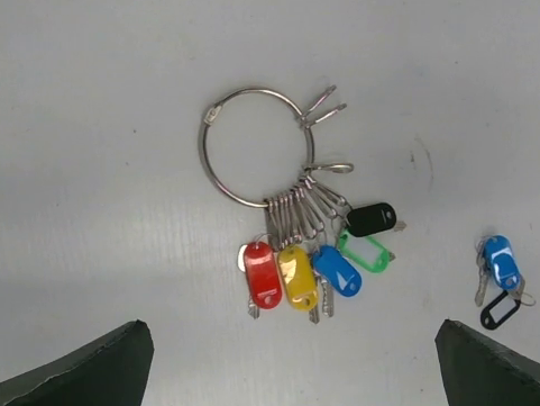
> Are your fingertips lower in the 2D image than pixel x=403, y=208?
Yes.
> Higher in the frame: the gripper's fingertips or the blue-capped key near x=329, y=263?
The blue-capped key near x=329, y=263.
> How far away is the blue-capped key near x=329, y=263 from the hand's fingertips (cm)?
About 21.5 cm.
